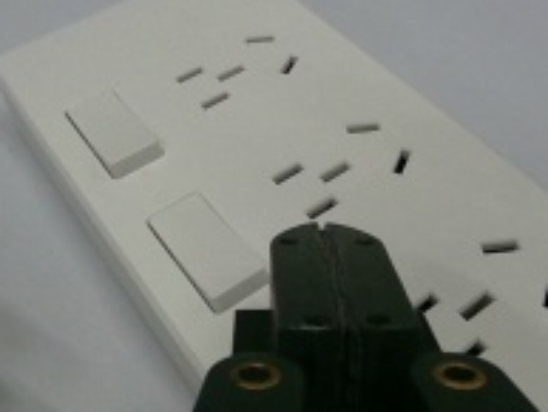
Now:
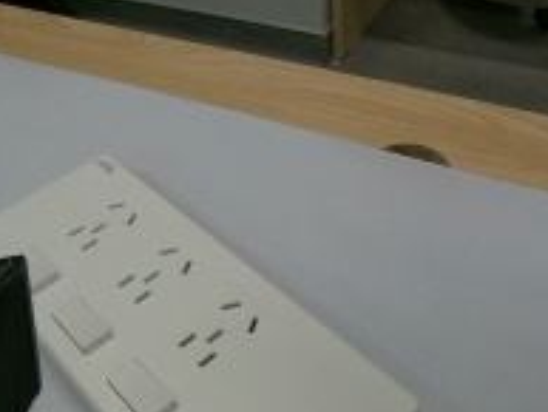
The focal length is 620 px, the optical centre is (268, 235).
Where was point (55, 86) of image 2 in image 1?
out of view
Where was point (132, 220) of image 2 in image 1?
[289, 66]
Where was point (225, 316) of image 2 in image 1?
[493, 268]
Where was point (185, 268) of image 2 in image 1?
[399, 162]
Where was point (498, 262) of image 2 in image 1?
out of view
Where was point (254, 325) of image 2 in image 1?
out of view
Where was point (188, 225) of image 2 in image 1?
[394, 86]
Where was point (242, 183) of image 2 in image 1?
[449, 34]
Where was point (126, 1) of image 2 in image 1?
out of view
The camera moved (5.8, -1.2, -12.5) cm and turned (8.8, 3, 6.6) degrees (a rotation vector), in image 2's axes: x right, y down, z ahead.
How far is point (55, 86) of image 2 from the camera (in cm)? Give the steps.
Match in image 1: out of view, so can't triangulate
Depth ≈ 43.1 cm
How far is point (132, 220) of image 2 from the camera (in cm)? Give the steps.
Match in image 1: (289, 66)
Lens distortion: small
With the camera's turn undone = (289, 66) rotated by (-8.8, -3, -6.6) degrees = (243, 165)
Parallax in x = 243 − 132 = 111 px
Pixels from centre = 243 − 268 = -25 px
Depth = (focal length × move right − pixels from centre × move ahead) ÷ parallax = (620 × 5.8 − (-25) × (-12.5)) ÷ 111 = (3596 − 312.5) ÷ 111 = 3283.5 ÷ 111 = 29.6 cm
